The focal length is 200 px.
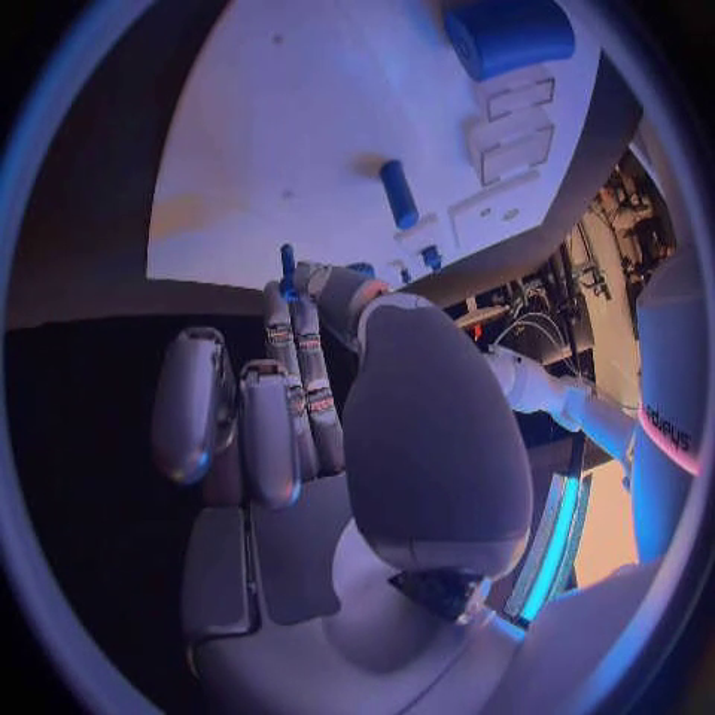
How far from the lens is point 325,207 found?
14.5cm

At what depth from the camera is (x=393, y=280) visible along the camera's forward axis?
32.6 cm

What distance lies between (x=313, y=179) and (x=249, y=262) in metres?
0.101

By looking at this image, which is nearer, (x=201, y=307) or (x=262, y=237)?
(x=262, y=237)

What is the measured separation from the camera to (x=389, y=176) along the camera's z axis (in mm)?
110

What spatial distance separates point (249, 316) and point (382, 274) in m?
0.219

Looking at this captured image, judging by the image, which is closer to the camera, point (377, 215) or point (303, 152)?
point (303, 152)

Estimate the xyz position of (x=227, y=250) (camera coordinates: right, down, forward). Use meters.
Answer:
(-0.111, -0.074, 0.147)

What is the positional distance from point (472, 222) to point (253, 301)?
0.999 feet

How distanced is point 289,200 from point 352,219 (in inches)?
2.48

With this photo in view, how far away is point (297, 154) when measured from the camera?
0.310 ft

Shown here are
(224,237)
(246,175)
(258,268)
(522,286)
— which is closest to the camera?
(246,175)

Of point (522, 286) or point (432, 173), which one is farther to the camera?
point (522, 286)

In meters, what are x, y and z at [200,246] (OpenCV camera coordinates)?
(-0.125, -0.072, 0.126)

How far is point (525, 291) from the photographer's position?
975 mm

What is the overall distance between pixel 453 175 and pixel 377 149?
81 millimetres

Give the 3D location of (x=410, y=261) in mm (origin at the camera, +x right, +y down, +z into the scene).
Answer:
(85, -112, 278)

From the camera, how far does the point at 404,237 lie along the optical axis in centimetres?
21.7

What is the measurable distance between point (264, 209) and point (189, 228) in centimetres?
5.8

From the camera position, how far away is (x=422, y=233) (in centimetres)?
21.3

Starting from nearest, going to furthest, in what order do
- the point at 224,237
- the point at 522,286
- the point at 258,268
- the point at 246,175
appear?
1. the point at 246,175
2. the point at 224,237
3. the point at 258,268
4. the point at 522,286

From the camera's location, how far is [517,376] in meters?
0.359

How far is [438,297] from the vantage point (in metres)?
0.544
